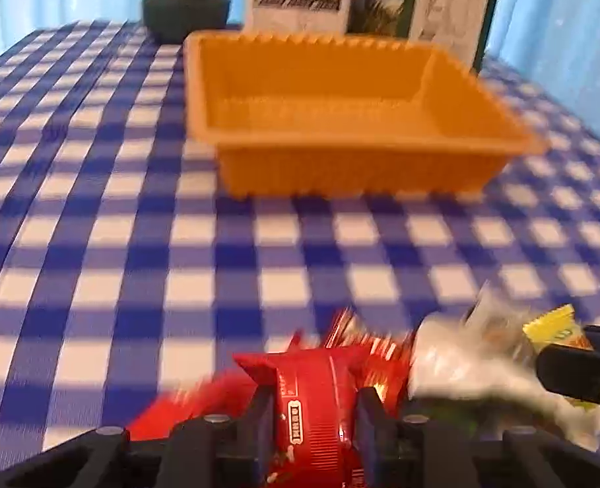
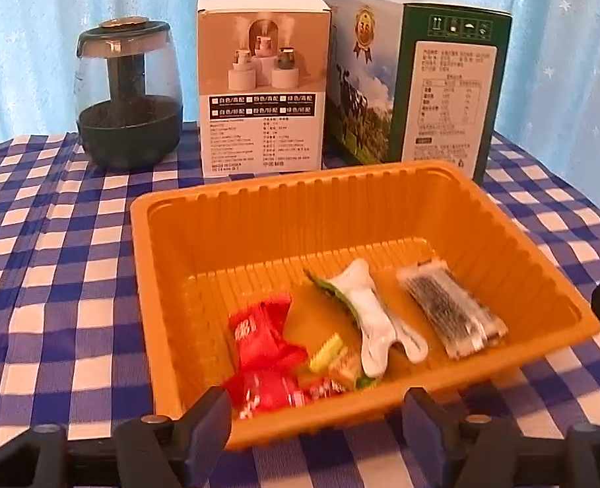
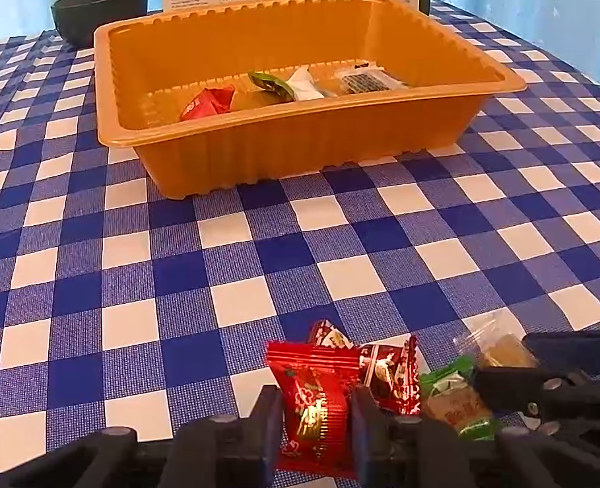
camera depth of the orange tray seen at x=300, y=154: 0.303 m
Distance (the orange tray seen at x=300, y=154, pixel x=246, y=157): 0.035 m
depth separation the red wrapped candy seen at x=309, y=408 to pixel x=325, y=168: 0.179 m
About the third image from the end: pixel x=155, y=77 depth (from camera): 0.526 m
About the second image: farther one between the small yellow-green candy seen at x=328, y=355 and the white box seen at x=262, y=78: the white box
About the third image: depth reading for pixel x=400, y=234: 0.277 m
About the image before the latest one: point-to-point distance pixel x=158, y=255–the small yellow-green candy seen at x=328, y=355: 0.133 m
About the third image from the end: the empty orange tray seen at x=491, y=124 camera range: 0.413 m
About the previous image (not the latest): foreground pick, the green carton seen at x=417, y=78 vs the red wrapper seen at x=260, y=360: the red wrapper
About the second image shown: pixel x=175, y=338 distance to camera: 0.277 m
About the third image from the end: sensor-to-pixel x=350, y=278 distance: 0.309 m
